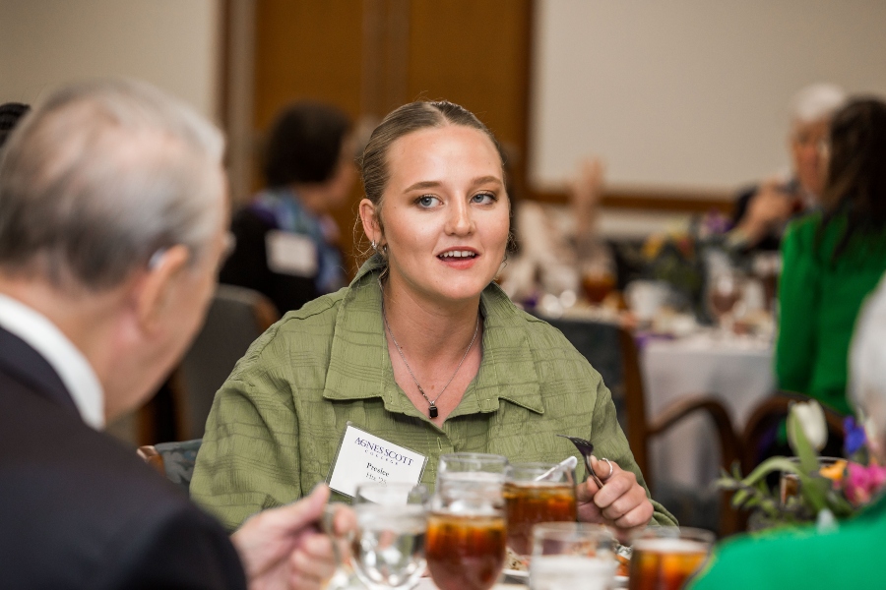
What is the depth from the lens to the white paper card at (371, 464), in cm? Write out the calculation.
Opposite edges: (339, 445), (420, 481)
True span across the line of sight ≈ 8.5 cm
Span in pixels = √((420 - 339)² + (481 - 445)²) = 89 px
Focal length ≈ 2600 px
Depth = focal length × true span / span in pixels = 2600 × 8.5 / 89 = 248.3 cm
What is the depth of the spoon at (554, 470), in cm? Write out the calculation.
Opposite edges: (533, 481), (576, 457)
True span across the line of sight ≈ 4.3 cm
Span in pixels = √((576 - 533)² + (481 - 457)²) = 49 px
Depth = focal length × true span / span in pixels = 2600 × 4.3 / 49 = 228.2 cm
